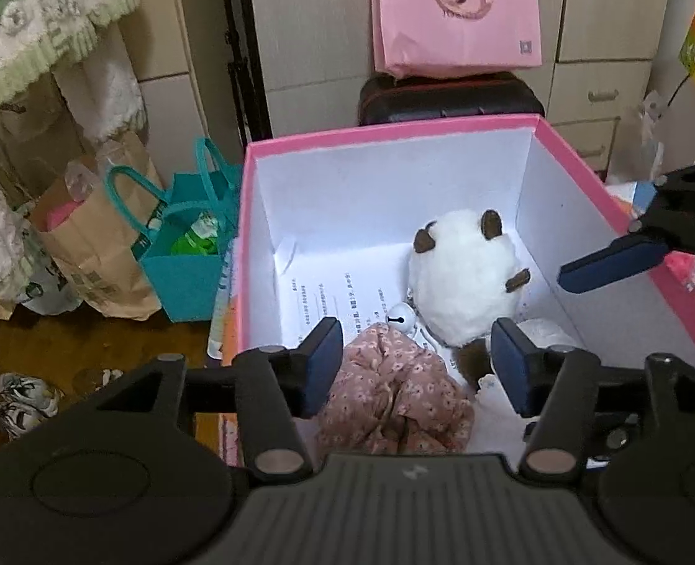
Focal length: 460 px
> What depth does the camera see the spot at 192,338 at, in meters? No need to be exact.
About 1.10m from the camera.
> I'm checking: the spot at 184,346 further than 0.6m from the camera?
Yes
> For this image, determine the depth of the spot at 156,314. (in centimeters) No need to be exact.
Estimated at 115cm.
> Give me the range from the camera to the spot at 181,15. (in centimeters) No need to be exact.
The spot at 181,15 sits about 85cm away.
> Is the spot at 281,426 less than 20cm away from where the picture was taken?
Yes
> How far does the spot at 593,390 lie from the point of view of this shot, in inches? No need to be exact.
Around 3in.
